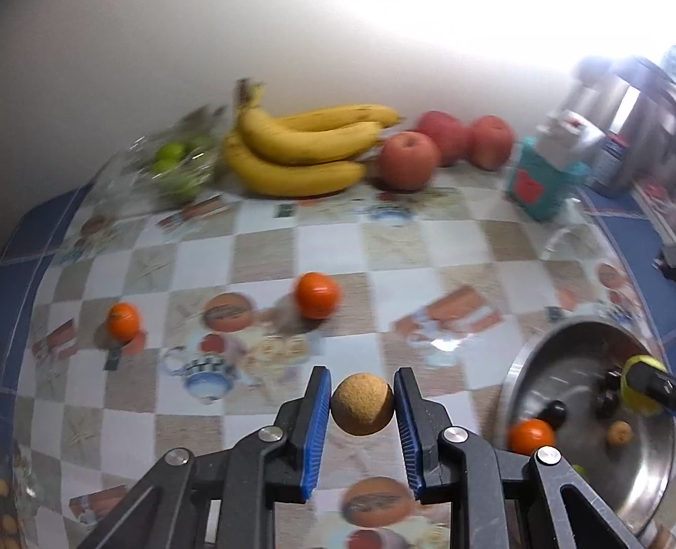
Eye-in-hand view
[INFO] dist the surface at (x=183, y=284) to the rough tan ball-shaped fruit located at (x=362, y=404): 24.7 cm
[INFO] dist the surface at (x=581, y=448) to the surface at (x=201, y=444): 32.7 cm
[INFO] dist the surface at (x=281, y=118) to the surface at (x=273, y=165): 6.6 cm
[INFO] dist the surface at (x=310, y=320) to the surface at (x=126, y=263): 23.5 cm
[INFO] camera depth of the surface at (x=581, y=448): 18.0 cm
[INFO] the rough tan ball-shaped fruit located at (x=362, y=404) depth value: 10.6 cm
